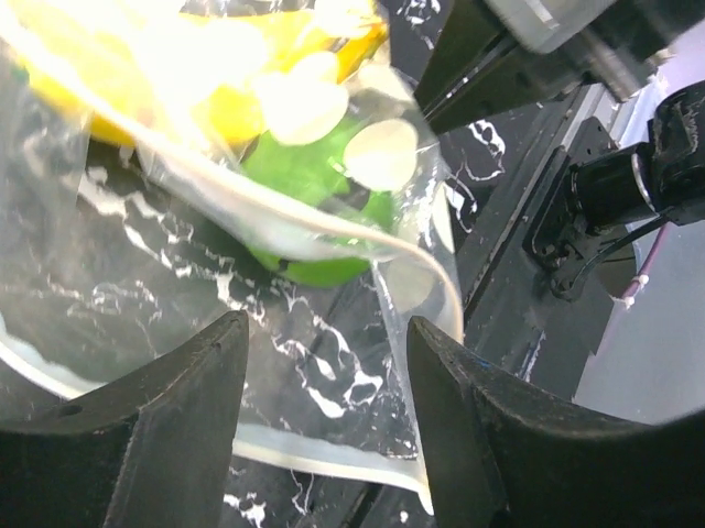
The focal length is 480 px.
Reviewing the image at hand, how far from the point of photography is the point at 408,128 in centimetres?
15.9

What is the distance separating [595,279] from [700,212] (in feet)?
0.34

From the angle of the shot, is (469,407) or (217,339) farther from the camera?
(217,339)

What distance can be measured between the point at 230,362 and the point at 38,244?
0.425ft

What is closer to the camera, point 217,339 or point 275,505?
point 217,339

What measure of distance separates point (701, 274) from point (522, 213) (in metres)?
0.31

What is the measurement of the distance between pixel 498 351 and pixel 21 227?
29.9 centimetres

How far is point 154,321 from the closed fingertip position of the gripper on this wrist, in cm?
10.8

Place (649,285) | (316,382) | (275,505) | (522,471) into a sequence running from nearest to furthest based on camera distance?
(522,471), (275,505), (316,382), (649,285)

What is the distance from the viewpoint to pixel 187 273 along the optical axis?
0.23 m

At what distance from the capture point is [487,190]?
0.38 m

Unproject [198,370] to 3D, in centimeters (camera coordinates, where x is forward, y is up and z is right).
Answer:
(9.6, -2.2, -3.2)

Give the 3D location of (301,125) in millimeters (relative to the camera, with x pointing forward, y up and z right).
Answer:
(156, 45, -17)

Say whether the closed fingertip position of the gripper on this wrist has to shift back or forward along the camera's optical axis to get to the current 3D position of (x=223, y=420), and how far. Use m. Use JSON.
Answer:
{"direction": "back", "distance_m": 0.034}

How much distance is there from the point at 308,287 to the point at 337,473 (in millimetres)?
101

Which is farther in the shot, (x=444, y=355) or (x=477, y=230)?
(x=477, y=230)

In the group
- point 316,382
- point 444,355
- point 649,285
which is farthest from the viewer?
point 649,285

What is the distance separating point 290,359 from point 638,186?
30.2 cm

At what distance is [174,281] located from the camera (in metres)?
0.23

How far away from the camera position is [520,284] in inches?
14.79

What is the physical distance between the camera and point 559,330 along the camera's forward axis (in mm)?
386

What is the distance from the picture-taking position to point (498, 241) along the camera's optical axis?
374mm

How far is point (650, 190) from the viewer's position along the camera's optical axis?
1.223 feet

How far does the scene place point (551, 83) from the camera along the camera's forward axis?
0.554 feet

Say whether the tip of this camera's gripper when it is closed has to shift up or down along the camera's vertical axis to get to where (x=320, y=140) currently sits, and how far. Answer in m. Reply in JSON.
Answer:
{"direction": "up", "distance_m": 0.059}

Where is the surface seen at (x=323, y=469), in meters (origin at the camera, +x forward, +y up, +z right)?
(0.247, -0.107, -0.015)

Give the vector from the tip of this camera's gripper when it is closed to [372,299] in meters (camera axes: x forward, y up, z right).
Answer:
(0.142, -0.003, 0.021)
